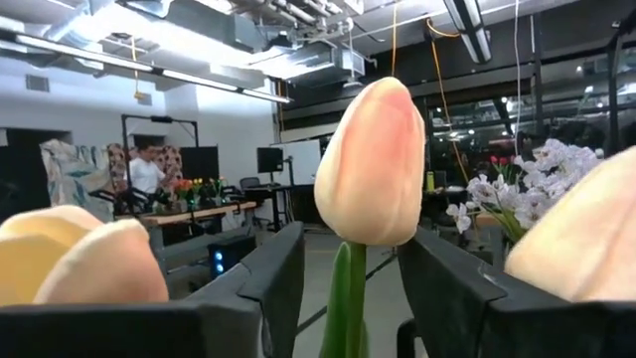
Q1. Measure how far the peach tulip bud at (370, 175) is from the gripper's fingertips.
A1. The gap is 3.3cm.

